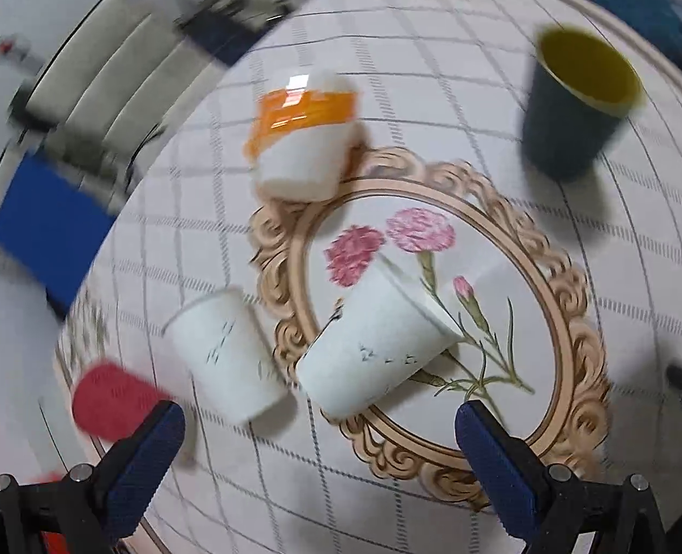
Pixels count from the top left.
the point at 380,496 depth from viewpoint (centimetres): 21
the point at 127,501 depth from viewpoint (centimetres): 6
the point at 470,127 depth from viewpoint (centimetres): 24
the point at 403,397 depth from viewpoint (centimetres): 22
